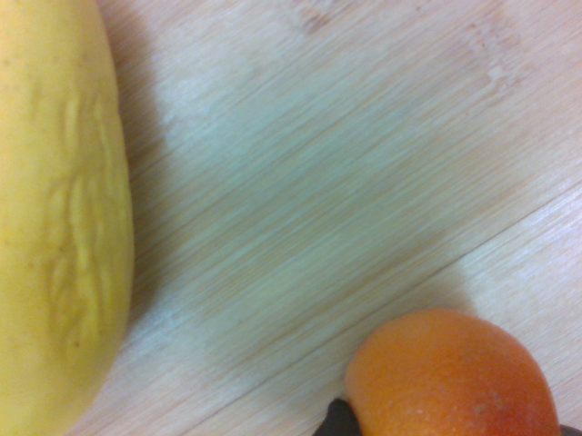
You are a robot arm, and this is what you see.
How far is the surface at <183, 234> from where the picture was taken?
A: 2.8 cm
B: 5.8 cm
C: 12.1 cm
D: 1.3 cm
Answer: C
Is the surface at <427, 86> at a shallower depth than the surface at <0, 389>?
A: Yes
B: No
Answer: B
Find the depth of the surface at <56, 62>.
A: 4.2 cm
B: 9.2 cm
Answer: B
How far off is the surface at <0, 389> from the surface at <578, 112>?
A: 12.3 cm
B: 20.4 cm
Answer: A
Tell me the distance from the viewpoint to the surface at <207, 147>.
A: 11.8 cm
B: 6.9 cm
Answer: A
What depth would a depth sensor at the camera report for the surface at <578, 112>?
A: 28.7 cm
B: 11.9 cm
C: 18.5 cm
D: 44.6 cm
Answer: B
